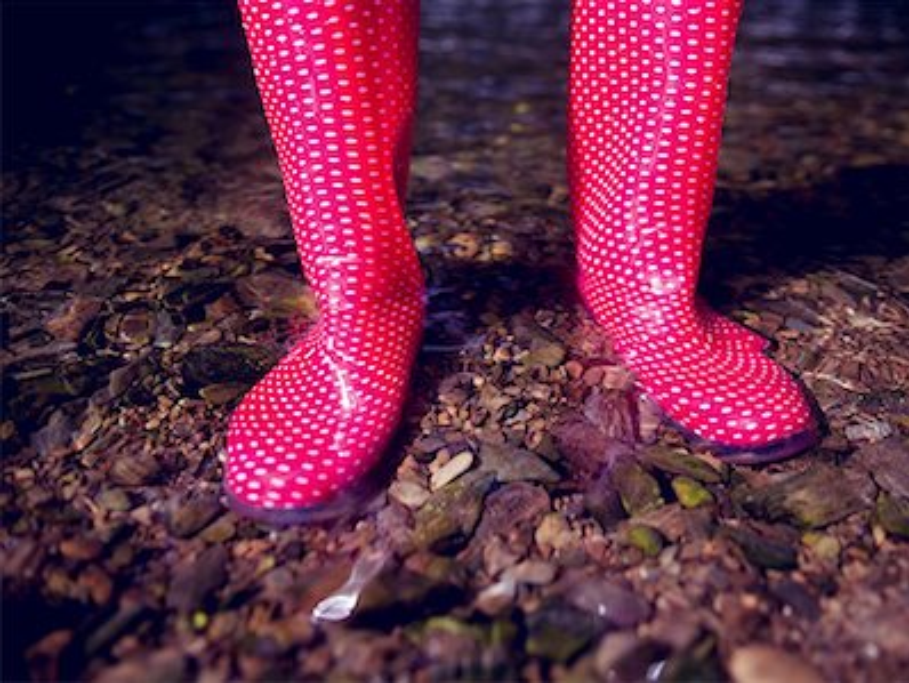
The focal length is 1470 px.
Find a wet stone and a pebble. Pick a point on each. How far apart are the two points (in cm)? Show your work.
Wet stone: at (811, 496), depth ≈ 87.1 cm
Pebble: at (907, 469), depth ≈ 89.9 cm
Difference in the image plane ≈ 6.6 cm
Depth difference = 89.9 - 87.1 = 2.8 cm
Total distance = √(difference in the image plane² + depth difference²) = √(6.6² + 2.8²) = 7.2 cm
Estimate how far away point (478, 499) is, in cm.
87.1
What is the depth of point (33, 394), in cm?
94.5
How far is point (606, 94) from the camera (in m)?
0.924
